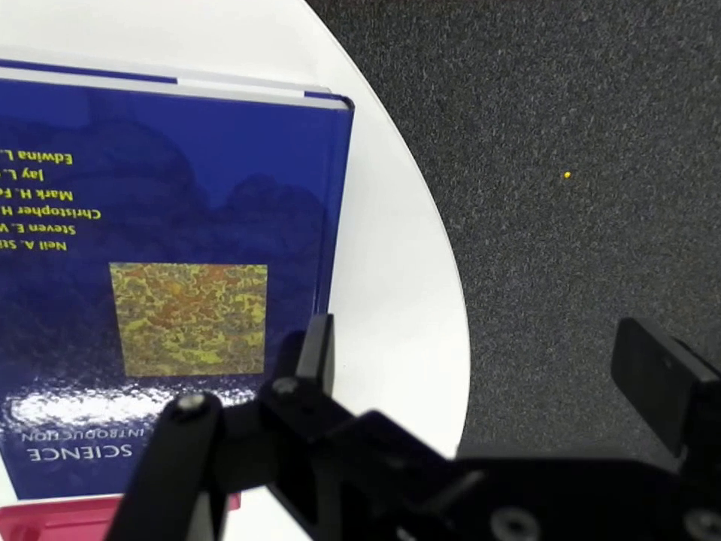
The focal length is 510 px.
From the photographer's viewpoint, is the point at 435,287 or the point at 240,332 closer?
the point at 240,332

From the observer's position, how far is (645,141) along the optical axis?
125.5 centimetres

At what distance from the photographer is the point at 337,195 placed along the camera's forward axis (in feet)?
0.832

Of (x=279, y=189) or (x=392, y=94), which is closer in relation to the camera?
(x=279, y=189)

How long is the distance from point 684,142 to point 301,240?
135.8 cm

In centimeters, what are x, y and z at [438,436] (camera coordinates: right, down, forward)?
(8.7, 18.4, 56.9)

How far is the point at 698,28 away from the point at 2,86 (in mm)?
1360

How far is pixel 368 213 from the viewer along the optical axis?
0.402m

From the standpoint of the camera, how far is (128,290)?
261 mm

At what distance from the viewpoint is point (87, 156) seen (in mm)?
227

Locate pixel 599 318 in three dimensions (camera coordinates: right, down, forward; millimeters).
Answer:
(733, 148, 1561)

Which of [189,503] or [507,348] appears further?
[507,348]

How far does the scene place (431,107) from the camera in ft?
3.665

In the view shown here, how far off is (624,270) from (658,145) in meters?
0.374

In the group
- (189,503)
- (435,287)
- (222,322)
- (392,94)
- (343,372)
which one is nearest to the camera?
(189,503)

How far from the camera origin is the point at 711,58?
3.835 feet

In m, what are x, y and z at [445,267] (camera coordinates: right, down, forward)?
(0.074, -0.003, 0.444)

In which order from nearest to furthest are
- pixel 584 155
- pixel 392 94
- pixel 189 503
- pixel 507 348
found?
pixel 189 503 < pixel 392 94 < pixel 584 155 < pixel 507 348

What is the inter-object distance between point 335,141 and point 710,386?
0.176m

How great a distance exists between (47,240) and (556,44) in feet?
3.671

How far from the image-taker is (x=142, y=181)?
235 mm

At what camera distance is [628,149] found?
4.131 ft

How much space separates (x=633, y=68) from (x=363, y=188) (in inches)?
41.40
